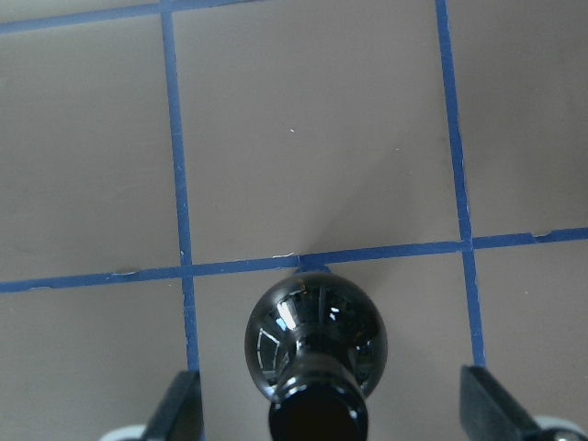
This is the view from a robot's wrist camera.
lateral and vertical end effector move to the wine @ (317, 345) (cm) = 0.3 to the left; 0.5 up
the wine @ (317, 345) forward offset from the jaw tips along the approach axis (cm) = 1.8
